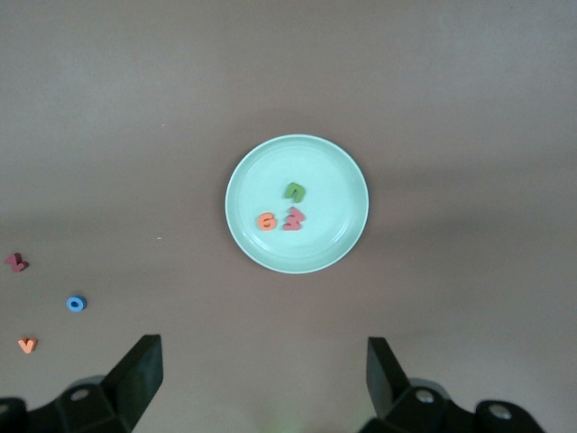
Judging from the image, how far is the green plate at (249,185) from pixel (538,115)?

0.414 metres

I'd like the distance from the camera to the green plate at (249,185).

0.490 metres

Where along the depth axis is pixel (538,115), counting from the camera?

0.479 metres

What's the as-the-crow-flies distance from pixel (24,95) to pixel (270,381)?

0.558 metres

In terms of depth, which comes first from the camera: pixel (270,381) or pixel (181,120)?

pixel (181,120)

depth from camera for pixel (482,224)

0.521 metres

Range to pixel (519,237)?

0.529 metres

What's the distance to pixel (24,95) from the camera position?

0.455 metres

